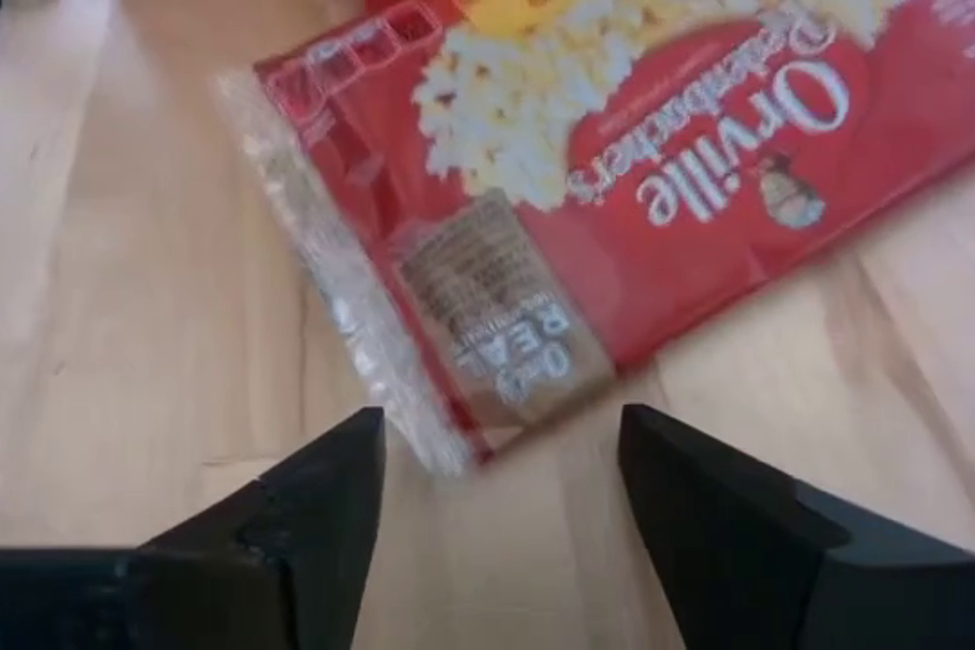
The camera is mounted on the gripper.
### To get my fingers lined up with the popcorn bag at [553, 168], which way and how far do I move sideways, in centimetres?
Right by 1.1 centimetres

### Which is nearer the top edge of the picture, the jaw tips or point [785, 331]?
Point [785, 331]

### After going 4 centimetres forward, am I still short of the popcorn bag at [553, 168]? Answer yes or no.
No

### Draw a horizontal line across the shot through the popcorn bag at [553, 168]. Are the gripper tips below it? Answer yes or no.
Yes

